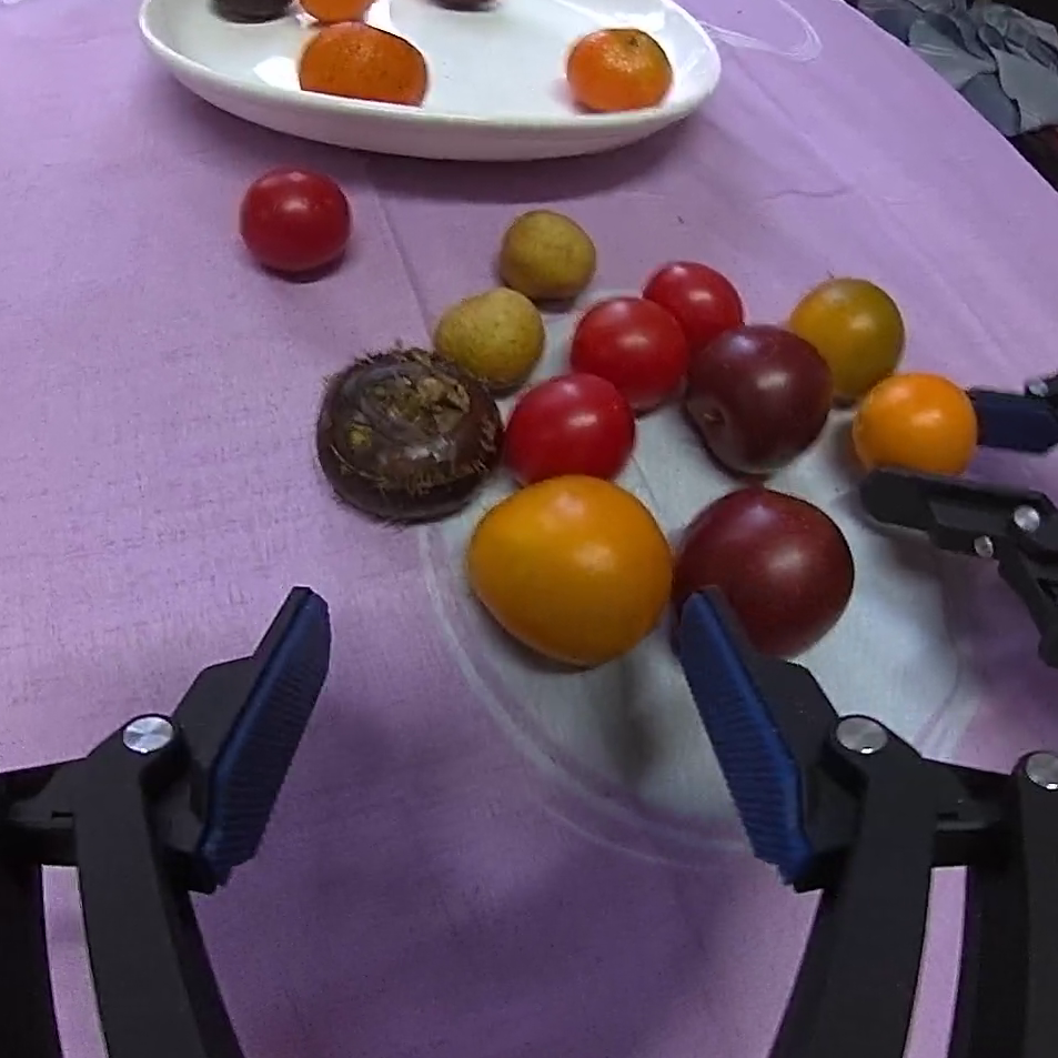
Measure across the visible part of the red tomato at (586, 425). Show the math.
Physical span ≈ 2.9 cm
Edge pixels: (506, 431), (633, 423)
Span in the image = √((633 − 506)² + (431 − 423)²) = 127 px
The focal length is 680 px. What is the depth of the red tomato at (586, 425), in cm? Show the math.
Distance from the camera = focal length × physical span / span in the image = 680 × 2.9 / 127 = 15.5 cm
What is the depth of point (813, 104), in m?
0.328
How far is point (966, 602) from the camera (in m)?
0.168
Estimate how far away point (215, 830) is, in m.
0.061
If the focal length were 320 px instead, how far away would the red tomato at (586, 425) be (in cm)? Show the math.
Distance from the camera = focal length × physical span / span in the image = 320 × 2.9 / 127 = 7.3 cm
